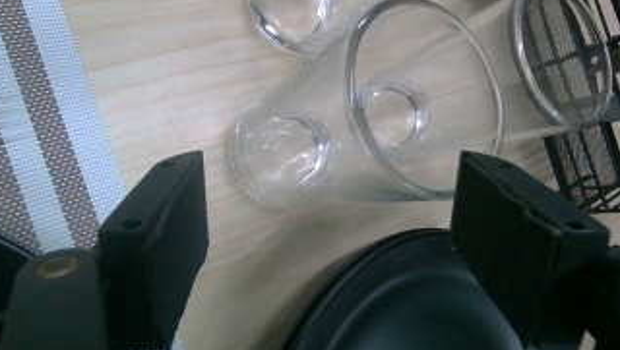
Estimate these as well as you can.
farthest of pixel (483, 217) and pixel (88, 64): pixel (88, 64)
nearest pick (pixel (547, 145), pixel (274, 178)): pixel (274, 178)
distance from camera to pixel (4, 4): 164mm
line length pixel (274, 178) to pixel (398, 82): 65mm
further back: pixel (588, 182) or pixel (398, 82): pixel (588, 182)
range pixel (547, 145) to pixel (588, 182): 73mm
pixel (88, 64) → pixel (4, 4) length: 39mm
